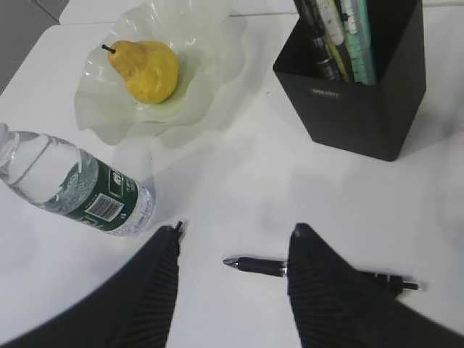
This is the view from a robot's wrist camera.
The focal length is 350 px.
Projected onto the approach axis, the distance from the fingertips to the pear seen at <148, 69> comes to 12.4 inches.
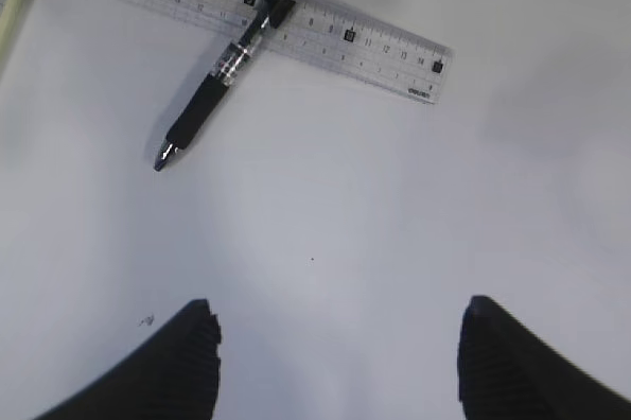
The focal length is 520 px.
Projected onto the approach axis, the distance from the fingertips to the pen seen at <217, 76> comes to 6.0 inches.
